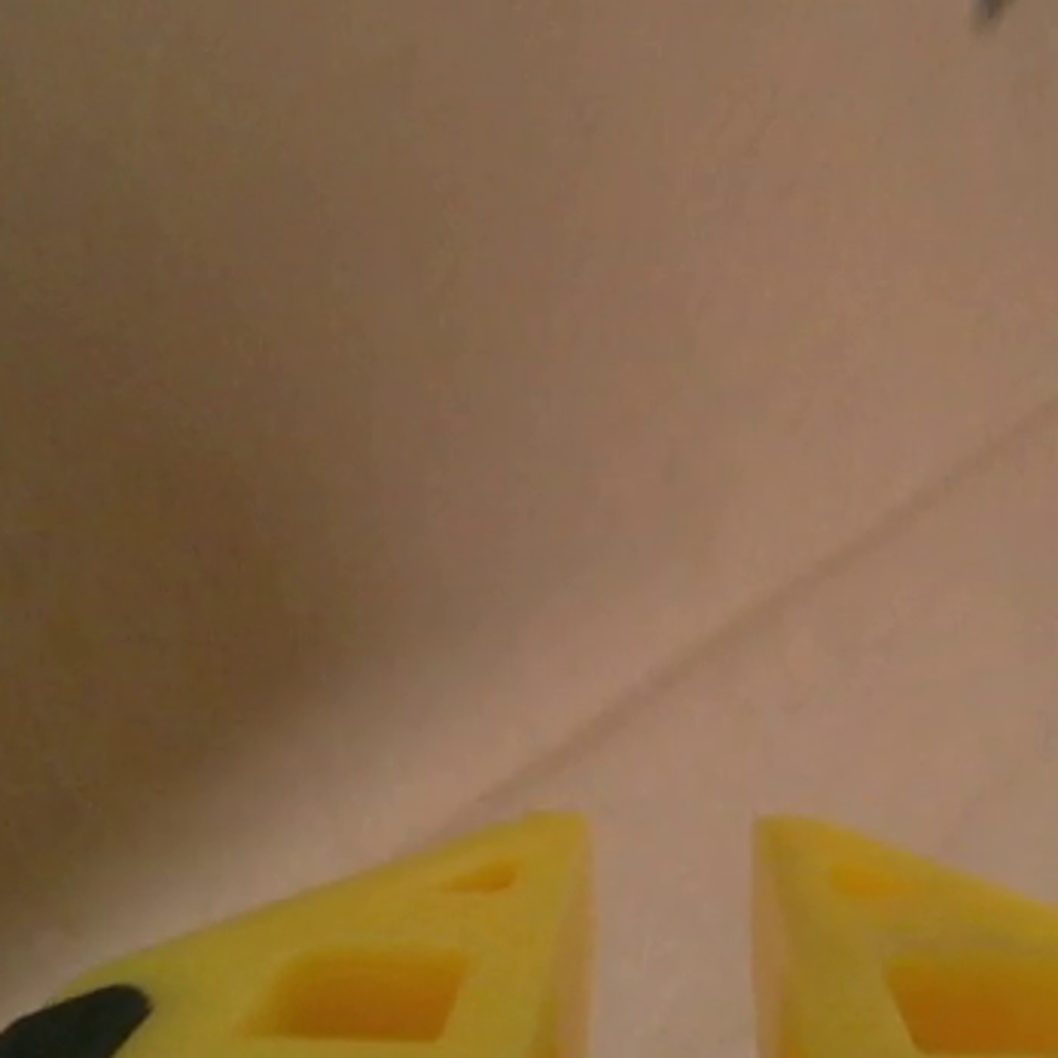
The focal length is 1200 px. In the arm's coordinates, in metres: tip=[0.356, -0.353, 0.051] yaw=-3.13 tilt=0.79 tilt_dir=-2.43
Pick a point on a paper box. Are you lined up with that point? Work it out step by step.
Paper box: at (303, 327)
Going straight down, the gripper lands at: (466, 779)
Error right in the image ≈ -0.016 m
Error up in the image ≈ 0.046 m
Image right, in the arm's axes = (cos(yaw), sin(yaw)) = (cos(-3.13), sin(-3.13)) = (-1.000, -0.012)
Image up, in the arm's axes = (-sin(yaw), cos(yaw)) = (0.012, -1.000)
Move = error right × image right + error up × image up = -0.016 × (-1.000, -0.012) + 0.046 × (0.012, -1.000) = (0.017, -0.046) m
New position = tip + move = (0.356, -0.353) + (0.017, -0.046) = (0.373, -0.399) m
Length of the move = √(0.017² + (-0.046)²) = 0.049 m
Lined up (within 0.02 m)? 0.049 ≥ 0.02, so no
